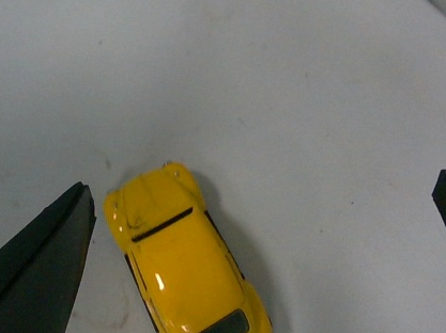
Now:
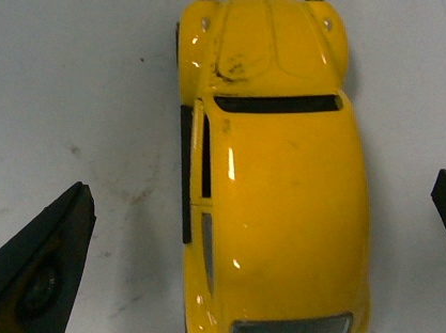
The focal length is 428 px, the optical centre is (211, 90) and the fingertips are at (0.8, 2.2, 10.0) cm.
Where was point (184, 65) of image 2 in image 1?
[115, 232]
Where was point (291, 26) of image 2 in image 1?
[157, 184]
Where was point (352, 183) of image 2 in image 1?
[209, 245]
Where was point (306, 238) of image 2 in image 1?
[195, 279]
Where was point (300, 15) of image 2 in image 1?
[160, 176]
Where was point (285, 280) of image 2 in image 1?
[196, 309]
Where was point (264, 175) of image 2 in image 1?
[166, 263]
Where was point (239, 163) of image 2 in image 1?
[153, 264]
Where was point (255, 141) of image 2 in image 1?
[156, 250]
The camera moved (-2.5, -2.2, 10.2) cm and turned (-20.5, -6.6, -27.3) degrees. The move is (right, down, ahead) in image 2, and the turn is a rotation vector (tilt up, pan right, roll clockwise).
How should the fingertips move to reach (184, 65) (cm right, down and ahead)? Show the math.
In image 1: (115, 232)
Lens distortion: small, but the shift is too small to rely on once the turn is undone
Estimated depth: about 10.8 cm
Right of the camera = (x - centre x) * depth / focal length = (184 - 211) * 10.8 / 428 = -0.7 cm
Down from the camera = (y - centre y) * depth / focal length = (65 - 90) * 10.8 / 428 = -0.6 cm
From the fingertips = (right, down, depth) - fingertips = (-0.7, -0.6, 10.8) - (0.8, 2.2, 10.0) = (-1.5, -2.8, 0.8) cm
Between the fingers? no
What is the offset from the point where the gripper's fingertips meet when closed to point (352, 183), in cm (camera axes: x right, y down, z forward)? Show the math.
In image 1: (209, 245)
Lens distortion: small
Corrected for the turn = (209, 245) rotated by (20.5, 6.6, 27.3) degrees = (224, 85)
Disparity in x = 224 - 352 = -128 px
Pixels from centre = 224 - 211 = 13 px
Depth = (focal length * move right - pixels from centre * move ahead) / disparity = (428 * (-2.5) - 13 * 10.2) / (-128) = (-1070 - 132.6) / (-128) = -1202.6 / (-128) = 9.4 cm
Right of the camera = (x - centre x) * depth / focal length = (352 - 211) * 9.4 / 428 = 3.1 cm
Down from the camera = (y - centre y) * depth / focal length = (183 - 90) * 9.4 / 428 = 2.0 cm
From the fingertips = (right, down, depth) - fingertips = (3.1, 2.0, 9.4) - (0.8, 2.2, 10.0) = (2.3, -0.2, -0.6) cm
Between the fingers? maybe
